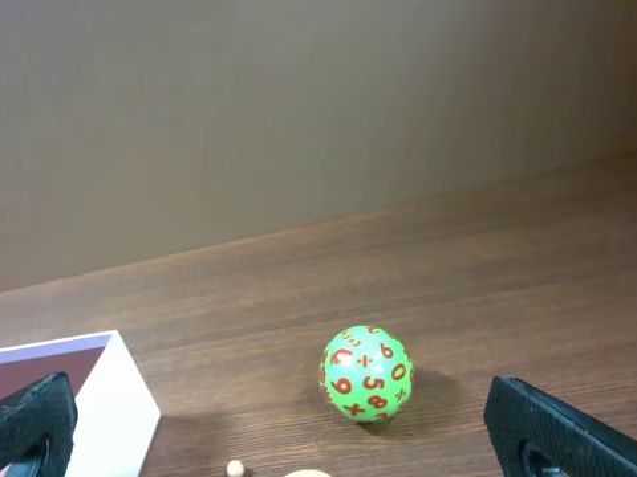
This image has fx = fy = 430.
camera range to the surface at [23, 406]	7 centimeters
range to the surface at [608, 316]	36 centimeters
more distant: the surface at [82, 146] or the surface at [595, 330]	the surface at [82, 146]
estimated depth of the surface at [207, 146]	58 centimeters
